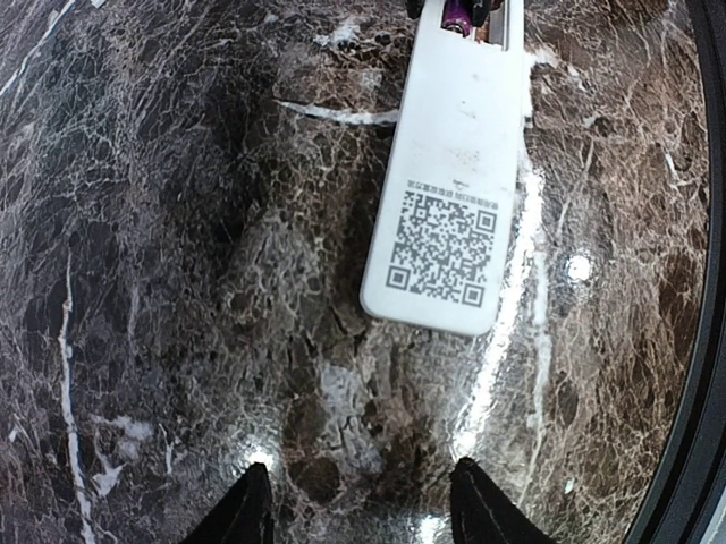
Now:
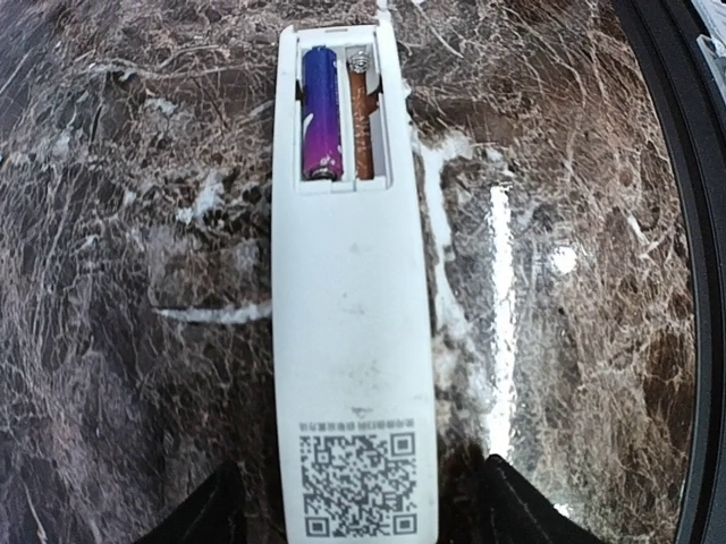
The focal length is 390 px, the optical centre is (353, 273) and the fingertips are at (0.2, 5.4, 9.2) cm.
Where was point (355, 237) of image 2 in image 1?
[477, 70]
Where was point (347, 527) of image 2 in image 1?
[424, 284]
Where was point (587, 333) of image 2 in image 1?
[621, 221]
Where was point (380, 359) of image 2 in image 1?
[482, 152]
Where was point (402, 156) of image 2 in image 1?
[517, 37]
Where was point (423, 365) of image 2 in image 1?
[512, 168]
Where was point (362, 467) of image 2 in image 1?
[451, 230]
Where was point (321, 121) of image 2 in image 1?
out of view
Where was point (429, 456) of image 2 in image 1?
[504, 239]
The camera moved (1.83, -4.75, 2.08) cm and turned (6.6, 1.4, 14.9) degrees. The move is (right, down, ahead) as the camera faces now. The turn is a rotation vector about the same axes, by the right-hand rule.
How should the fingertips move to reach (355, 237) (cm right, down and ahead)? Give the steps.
Match in image 1: (477, 70)
Lens distortion: too large to triangulate
Depth by eye ≈ 8.8 cm
Right of the camera = (x − centre x) × depth ÷ focal length = (355 − 353) × 8.8 ÷ 390 = 0.0 cm
Down from the camera = (y − centre y) × depth ÷ focal length = (237 − 273) × 8.8 ÷ 390 = -0.8 cm
Offset = (right, down, depth) − fingertips = (0.0, -0.8, 8.8) − (0.2, 5.4, 9.2) = (-0.2, -6.2, -0.4) cm
Between the fingers? no
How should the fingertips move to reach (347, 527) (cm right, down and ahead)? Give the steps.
Match in image 1: (424, 284)
Lens distortion: too large to triangulate
Depth by eye ≈ 7.4 cm
Right of the camera ≈ -0.1 cm
Down from the camera ≈ 5.7 cm
Offset = (right, down, depth) − fingertips = (-0.1, 5.7, 7.4) − (0.2, 5.4, 9.2) = (-0.3, 0.3, -1.8) cm
Between the fingers? yes
